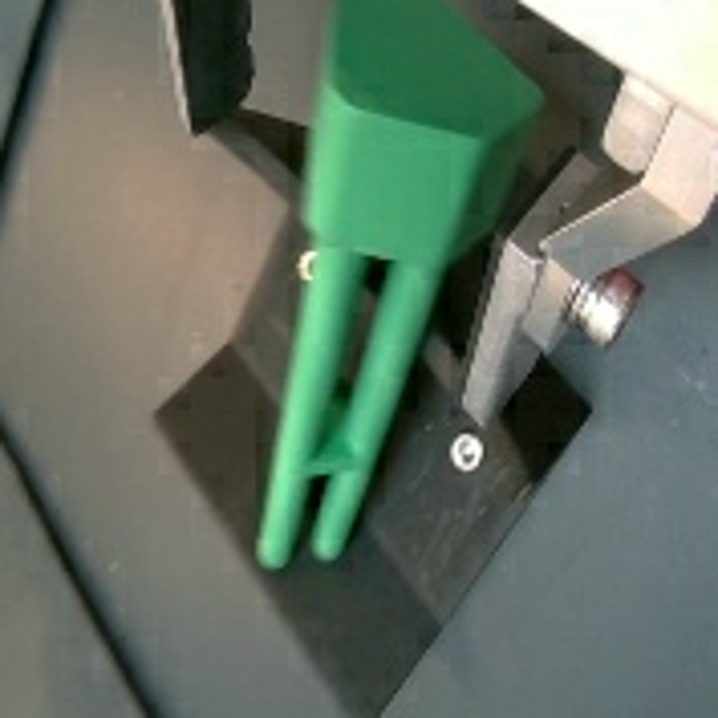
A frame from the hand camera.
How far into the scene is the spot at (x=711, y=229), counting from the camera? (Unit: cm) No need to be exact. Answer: It's roughly 19 cm from the lens.
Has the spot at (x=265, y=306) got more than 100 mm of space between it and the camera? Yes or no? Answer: Yes
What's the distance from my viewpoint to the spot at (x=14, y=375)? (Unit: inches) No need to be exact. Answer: Looks like 14 in.
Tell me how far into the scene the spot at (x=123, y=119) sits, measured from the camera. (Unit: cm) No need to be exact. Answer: Maybe 29 cm.
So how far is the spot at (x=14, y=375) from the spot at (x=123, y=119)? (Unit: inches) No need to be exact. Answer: roughly 6 in
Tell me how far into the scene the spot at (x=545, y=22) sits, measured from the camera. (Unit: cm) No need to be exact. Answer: 20 cm from the camera.
